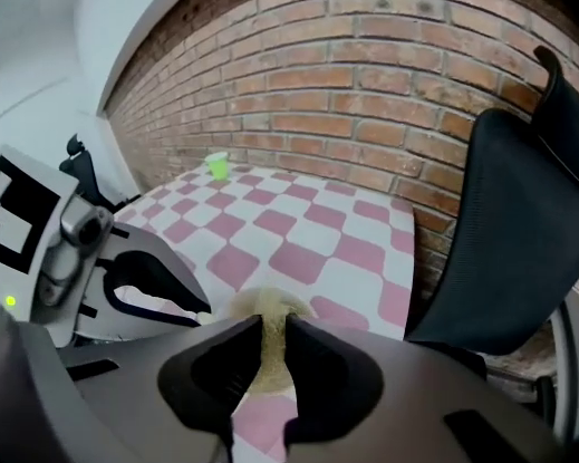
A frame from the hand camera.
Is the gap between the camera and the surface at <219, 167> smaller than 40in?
yes
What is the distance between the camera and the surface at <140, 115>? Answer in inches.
32.1
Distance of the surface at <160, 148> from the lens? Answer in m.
0.908
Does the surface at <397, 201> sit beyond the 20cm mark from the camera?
yes
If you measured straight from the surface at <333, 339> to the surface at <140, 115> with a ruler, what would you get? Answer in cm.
161.1
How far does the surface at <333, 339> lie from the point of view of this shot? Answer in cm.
6.9
